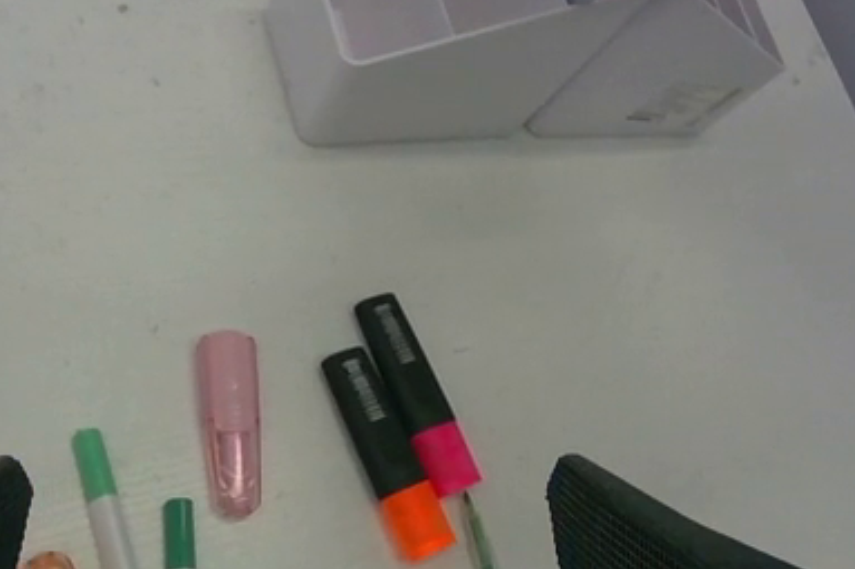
From the jaws, how far left or right is the green cap at 92,460, in centimetres? Format: JSON Use signs: + is right. -> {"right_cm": -9.0}
How close are the fingertips to the pink-capped pen, distance-wise, in centimetres? Format: JSON -> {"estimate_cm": 25.5}
How far does the TCP still need to travel forward to reach the level of the green cap at 92,460, in centimetres? Format: JSON -> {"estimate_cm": 14.0}
